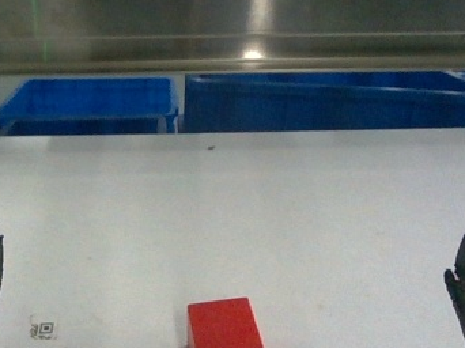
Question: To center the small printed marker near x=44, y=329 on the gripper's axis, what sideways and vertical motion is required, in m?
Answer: The gripper should go 0.094 meters left and 0.210 meters down.

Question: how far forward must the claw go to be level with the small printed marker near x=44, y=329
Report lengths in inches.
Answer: Something like 5.9 inches.

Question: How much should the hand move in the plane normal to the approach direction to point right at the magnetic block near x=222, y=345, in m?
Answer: To line the gripper up with the magnetic block near x=222, y=345 in its own frame, it should move 0.012 meters right and 0.171 meters down.

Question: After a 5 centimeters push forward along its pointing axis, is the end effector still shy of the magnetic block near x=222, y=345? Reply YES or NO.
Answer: YES.

